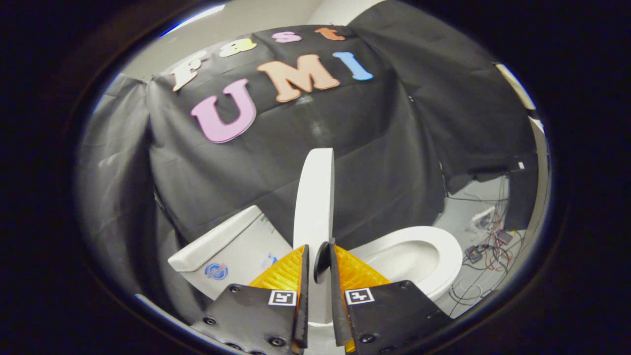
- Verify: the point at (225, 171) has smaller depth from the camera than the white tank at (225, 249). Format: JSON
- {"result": false}
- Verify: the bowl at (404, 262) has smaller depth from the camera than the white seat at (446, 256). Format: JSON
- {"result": false}
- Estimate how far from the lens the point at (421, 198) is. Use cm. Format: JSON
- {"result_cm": 83.5}
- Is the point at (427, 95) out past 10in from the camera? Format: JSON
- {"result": true}
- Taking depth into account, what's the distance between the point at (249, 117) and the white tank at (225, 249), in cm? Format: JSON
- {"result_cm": 58.1}
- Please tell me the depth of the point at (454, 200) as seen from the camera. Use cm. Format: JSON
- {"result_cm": 76.9}
